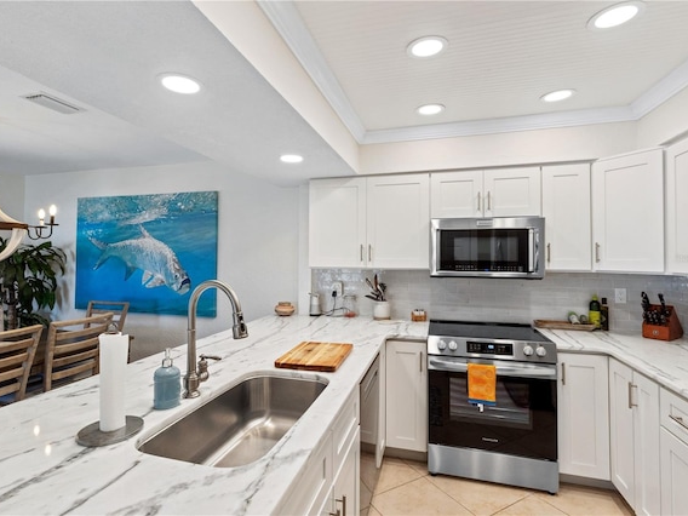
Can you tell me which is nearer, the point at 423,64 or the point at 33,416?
the point at 33,416

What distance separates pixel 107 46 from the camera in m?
1.16

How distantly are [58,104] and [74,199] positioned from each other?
2.27 meters

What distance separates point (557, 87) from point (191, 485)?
264cm

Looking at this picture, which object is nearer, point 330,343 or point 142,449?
point 142,449

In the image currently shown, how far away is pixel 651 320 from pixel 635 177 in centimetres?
95

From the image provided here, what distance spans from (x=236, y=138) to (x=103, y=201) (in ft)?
9.54

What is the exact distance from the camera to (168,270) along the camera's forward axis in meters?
3.77

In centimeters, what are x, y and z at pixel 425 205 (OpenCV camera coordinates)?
(63, -41, 283)

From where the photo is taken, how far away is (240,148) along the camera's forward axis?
2.26 meters

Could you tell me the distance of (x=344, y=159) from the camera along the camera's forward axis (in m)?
2.54

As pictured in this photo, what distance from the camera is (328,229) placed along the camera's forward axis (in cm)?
305

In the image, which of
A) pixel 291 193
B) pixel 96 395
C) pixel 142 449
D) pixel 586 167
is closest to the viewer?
pixel 142 449

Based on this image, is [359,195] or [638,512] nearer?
[638,512]

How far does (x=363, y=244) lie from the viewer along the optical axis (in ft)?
9.71

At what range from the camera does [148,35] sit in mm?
1102

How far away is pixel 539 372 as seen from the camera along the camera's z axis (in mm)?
2269

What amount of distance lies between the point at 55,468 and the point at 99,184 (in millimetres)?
4096

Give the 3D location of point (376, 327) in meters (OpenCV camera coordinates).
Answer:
(0.24, 0.53, 2.76)

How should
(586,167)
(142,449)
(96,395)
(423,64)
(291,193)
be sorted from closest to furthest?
(142,449) < (96,395) < (423,64) < (586,167) < (291,193)

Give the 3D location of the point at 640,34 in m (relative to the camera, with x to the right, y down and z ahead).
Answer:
(1.36, -1.03, 1.71)

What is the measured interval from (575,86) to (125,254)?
4.33m

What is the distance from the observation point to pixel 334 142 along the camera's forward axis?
7.54ft
